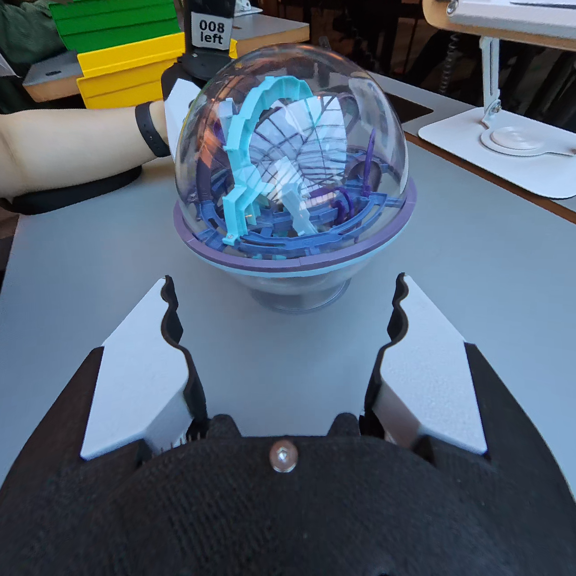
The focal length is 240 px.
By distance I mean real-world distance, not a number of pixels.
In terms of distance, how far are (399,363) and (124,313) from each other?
261 mm

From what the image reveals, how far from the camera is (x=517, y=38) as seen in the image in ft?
0.820

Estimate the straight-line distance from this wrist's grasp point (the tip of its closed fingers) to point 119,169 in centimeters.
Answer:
37.0

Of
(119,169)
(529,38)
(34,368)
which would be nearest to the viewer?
(34,368)

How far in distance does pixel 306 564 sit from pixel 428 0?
51.4 cm

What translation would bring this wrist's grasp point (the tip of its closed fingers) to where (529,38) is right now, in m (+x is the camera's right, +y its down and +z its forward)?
(0.243, -0.236, 0.089)

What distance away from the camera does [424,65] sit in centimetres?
177.6

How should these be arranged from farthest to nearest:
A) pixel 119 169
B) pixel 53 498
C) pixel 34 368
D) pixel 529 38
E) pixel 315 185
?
pixel 119 169 > pixel 529 38 > pixel 34 368 > pixel 315 185 > pixel 53 498

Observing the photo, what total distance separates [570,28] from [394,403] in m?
0.361

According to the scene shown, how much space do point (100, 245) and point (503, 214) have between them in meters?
0.486

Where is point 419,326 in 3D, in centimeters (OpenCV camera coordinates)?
(4.9, 1.4, 8.9)

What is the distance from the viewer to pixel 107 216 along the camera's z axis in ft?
1.120

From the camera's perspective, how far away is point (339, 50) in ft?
9.613

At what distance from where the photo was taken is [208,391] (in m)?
0.191

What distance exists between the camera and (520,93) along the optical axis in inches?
68.39

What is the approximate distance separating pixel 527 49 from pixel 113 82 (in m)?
2.033

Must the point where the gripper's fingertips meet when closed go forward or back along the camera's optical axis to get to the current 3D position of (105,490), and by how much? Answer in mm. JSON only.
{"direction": "back", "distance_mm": 105}

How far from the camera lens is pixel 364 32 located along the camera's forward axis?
1926 mm

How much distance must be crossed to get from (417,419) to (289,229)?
106 mm

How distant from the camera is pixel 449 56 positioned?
1330mm

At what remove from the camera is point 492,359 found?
0.612 feet

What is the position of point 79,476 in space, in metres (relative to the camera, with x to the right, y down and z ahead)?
(-0.044, 0.040, 0.051)

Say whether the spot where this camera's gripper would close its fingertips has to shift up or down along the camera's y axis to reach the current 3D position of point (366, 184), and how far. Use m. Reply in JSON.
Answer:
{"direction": "up", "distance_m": 0.046}

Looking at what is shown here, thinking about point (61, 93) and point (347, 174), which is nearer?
point (347, 174)

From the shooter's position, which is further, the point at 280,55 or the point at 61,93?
the point at 61,93

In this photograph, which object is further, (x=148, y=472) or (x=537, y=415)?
(x=537, y=415)

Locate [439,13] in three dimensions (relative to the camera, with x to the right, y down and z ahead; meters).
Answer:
(0.186, -0.337, 0.296)
